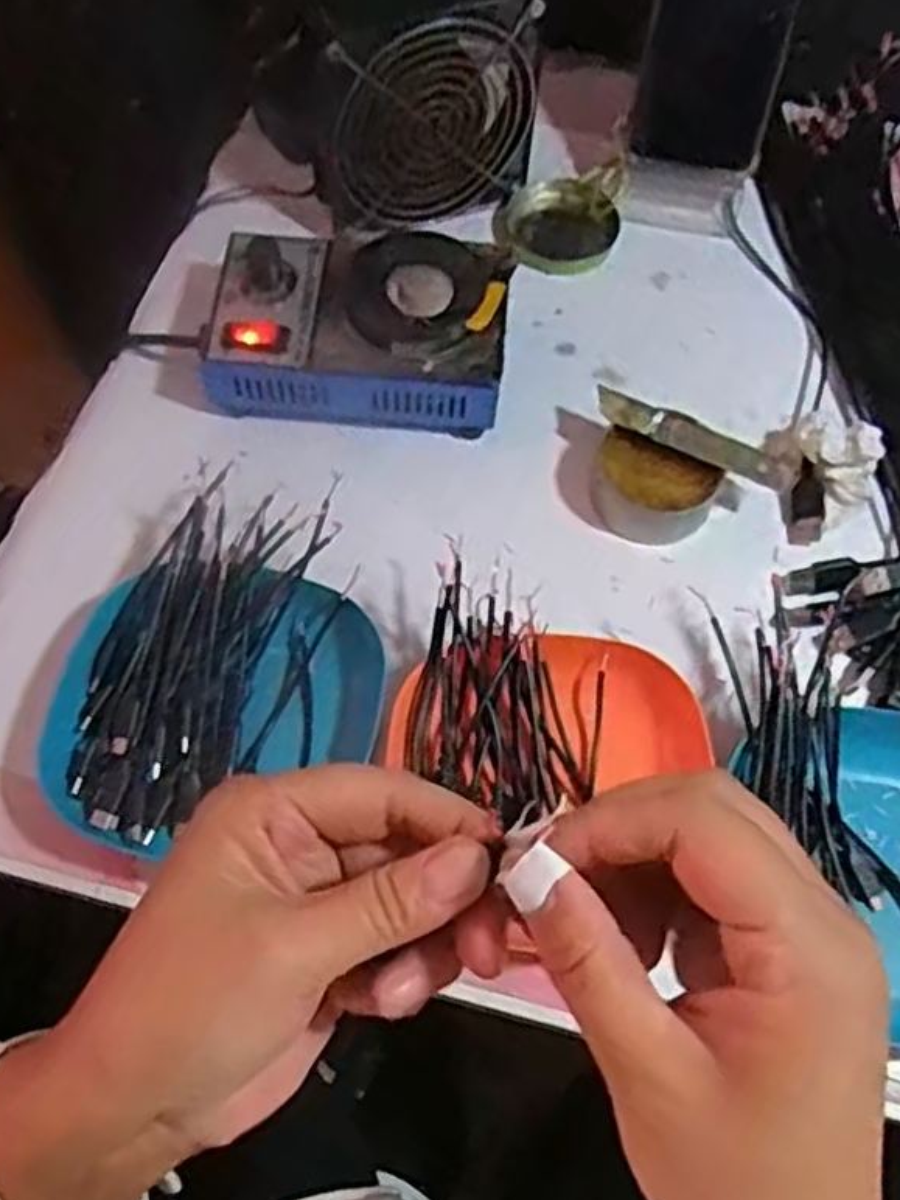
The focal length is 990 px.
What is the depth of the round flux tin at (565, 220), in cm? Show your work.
Endpoints: (494, 226), (621, 226)
Actual size ≈ 7.3 cm
Size in pixels = 621 - 494 = 127 px
Distance from the camera = focal length · actual size / size in pixels = 990 · 7.3 / 127 = 56.9 cm
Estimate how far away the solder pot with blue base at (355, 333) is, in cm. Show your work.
Endpoints: (202, 333), (505, 333)
Actual size ≈ 15.6 cm
Size in pixels = 505 - 202 = 303 px
Distance from the camera = focal length · actual size / size in pixels = 990 · 15.6 / 303 = 51.0 cm
